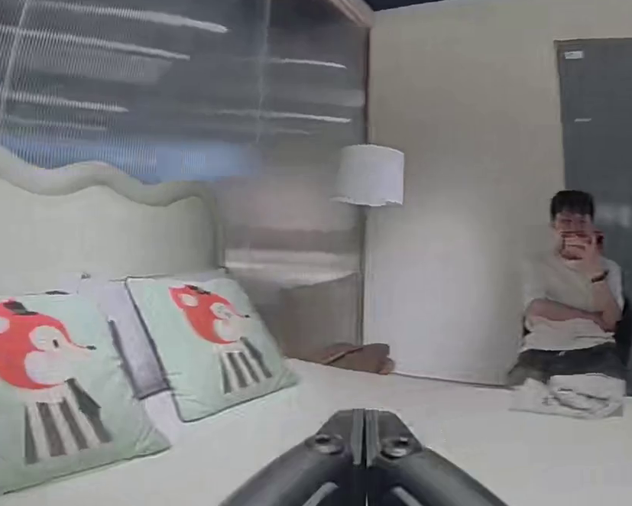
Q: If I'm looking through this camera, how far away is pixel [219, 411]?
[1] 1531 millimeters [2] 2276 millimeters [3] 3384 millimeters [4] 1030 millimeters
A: [4]
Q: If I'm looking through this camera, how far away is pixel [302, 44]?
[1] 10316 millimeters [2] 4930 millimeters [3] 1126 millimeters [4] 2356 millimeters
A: [4]
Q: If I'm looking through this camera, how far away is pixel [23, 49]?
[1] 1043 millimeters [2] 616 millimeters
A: [1]
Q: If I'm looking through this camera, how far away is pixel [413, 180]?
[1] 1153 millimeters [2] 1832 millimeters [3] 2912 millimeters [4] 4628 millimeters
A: [3]
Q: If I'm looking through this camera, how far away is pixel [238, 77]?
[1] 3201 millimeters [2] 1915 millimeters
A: [2]
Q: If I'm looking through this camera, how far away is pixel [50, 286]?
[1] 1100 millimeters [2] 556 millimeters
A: [1]
